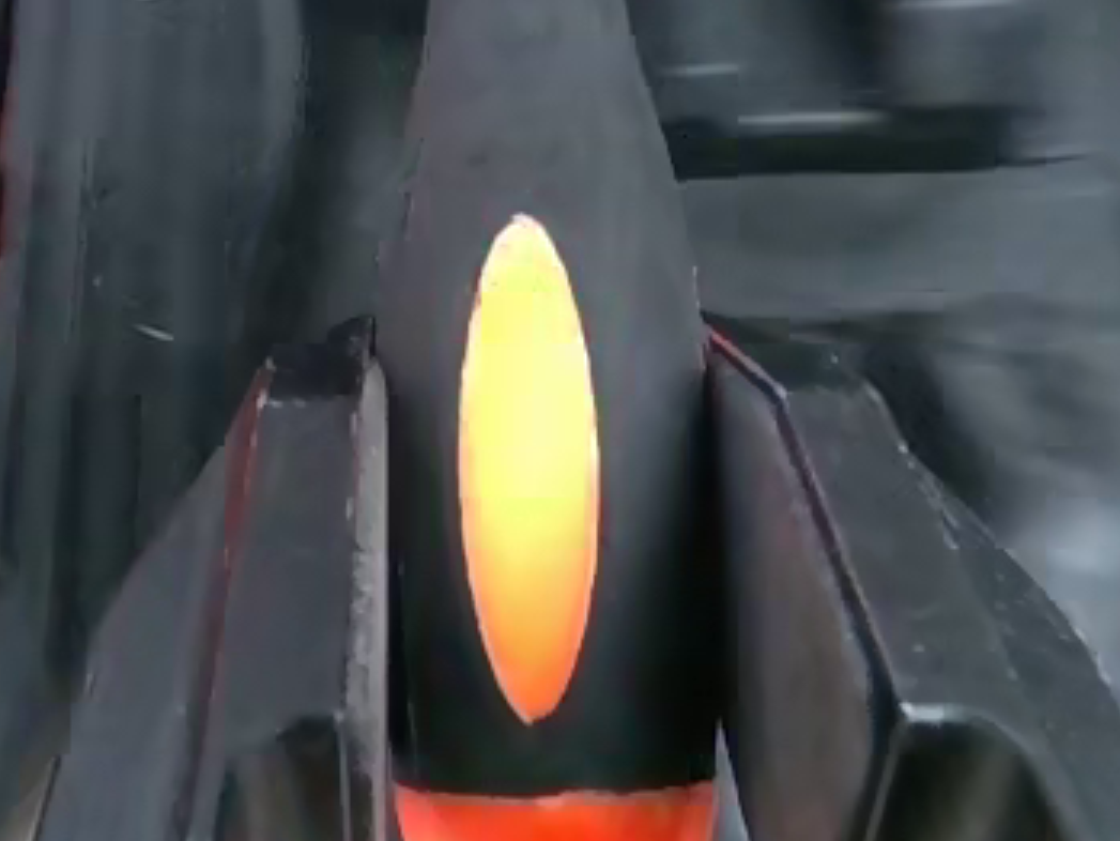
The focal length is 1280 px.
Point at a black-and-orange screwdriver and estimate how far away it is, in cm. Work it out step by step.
Location: (534, 329)
Edges: (394, 237), (686, 224)
Size in the image = sqrt((686 - 394)^2 + (237 - 224)^2) = 292 px
True size ≈ 2.0 cm
Distance = focal length * true size / size in the image = 1280 * 2.0 / 292 = 8.8 cm
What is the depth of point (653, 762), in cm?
7.6
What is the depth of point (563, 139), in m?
0.086
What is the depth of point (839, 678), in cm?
6.2
